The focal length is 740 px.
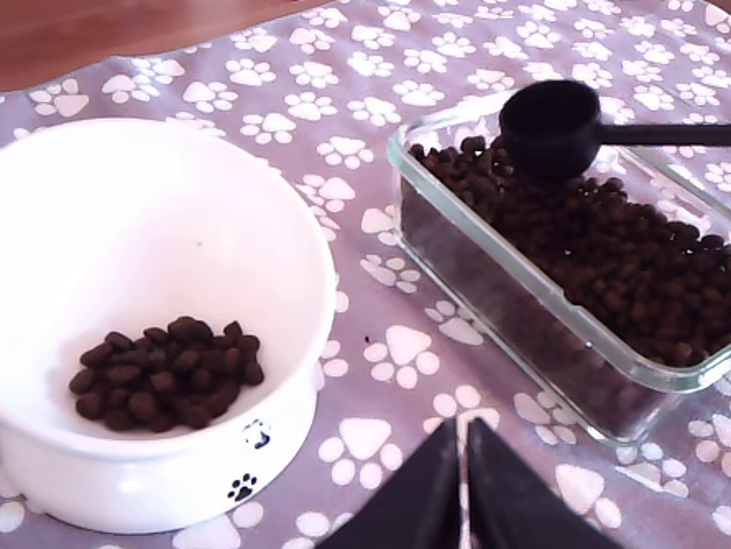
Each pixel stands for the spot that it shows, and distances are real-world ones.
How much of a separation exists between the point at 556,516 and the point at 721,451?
263 millimetres

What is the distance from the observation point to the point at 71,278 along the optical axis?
286mm

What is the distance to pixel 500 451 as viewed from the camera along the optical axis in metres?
0.115

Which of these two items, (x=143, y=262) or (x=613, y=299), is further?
(x=613, y=299)

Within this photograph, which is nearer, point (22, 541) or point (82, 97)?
point (22, 541)

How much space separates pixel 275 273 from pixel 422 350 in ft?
0.274

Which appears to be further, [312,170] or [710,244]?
[312,170]

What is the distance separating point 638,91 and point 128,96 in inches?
13.91

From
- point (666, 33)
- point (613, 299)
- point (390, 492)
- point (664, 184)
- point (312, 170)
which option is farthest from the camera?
point (666, 33)

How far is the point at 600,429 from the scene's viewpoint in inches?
12.21

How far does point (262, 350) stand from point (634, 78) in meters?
0.406

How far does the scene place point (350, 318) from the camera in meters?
0.352

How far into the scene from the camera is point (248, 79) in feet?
1.621

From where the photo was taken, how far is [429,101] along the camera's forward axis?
0.501m

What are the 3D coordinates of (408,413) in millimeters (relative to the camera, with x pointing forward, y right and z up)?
(317, 18, -59)

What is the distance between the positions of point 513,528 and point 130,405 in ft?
0.630

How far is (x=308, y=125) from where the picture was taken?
1.523ft

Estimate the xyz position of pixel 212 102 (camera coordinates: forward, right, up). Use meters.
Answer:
(0.471, -0.093, 0.106)

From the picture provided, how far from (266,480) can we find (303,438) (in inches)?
0.91

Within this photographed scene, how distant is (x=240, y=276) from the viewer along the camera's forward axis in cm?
29.9

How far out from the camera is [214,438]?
9.41 inches

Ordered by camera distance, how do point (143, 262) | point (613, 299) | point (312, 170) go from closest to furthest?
point (143, 262) → point (613, 299) → point (312, 170)

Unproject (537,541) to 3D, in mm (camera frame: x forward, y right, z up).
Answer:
(86, 20, -32)
